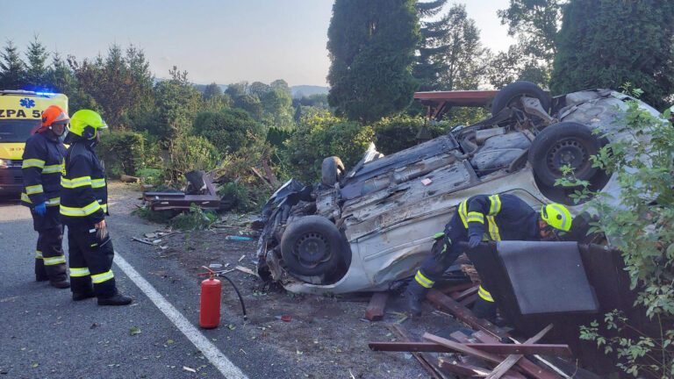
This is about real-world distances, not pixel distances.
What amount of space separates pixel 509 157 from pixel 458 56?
26.0m

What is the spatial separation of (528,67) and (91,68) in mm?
22654

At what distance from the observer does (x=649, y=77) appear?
266 inches

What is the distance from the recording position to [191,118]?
20734 millimetres

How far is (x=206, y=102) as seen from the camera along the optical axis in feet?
89.5

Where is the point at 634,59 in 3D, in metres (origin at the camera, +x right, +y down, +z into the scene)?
(4.57, -2.01, 6.71)

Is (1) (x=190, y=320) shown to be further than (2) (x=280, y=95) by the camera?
No

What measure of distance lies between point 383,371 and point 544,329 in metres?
1.34

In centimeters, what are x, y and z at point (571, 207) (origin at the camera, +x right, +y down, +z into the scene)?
(238, 18, 441)

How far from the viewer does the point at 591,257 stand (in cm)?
322

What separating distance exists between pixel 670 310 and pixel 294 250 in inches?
138

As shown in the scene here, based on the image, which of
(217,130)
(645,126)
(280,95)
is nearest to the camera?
(645,126)

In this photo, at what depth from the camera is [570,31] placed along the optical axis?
734 centimetres

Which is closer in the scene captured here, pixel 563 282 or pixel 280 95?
pixel 563 282

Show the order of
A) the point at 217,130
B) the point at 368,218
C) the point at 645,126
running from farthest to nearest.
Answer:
the point at 217,130, the point at 368,218, the point at 645,126

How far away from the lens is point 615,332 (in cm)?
321

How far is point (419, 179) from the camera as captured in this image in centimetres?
519

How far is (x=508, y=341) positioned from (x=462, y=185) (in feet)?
5.46

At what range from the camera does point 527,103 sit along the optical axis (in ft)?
18.6

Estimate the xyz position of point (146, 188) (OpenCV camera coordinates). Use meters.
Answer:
(-5.11, -0.04, 11.67)

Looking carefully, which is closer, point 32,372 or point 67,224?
point 32,372

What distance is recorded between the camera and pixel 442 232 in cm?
456

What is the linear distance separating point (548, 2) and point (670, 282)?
23828 millimetres
